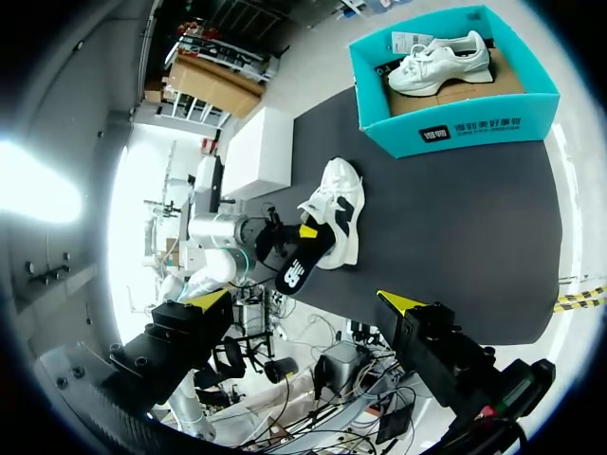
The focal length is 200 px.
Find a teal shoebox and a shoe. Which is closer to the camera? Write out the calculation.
Teal shoebox: at (460, 118), depth ≈ 21.7 cm
Shoe: at (336, 204), depth ≈ 46.7 cm
Comparison: 21.7 < 46.7
Answer: teal shoebox
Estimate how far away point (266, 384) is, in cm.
213.7
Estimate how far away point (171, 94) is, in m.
3.016
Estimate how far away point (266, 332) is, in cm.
202.5
